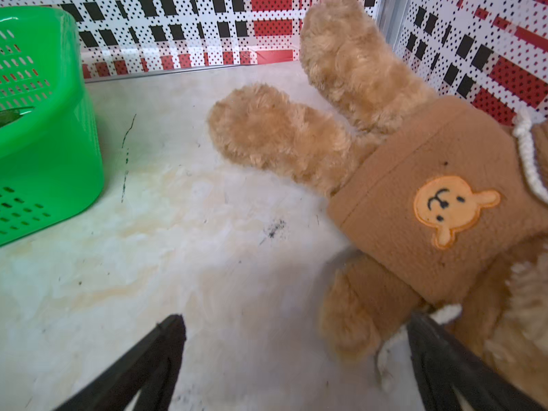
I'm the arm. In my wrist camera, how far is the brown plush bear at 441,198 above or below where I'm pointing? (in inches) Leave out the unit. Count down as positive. -1.1
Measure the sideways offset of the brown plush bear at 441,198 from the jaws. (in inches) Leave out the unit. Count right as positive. +3.5
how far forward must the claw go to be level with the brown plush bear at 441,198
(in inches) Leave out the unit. 2.5
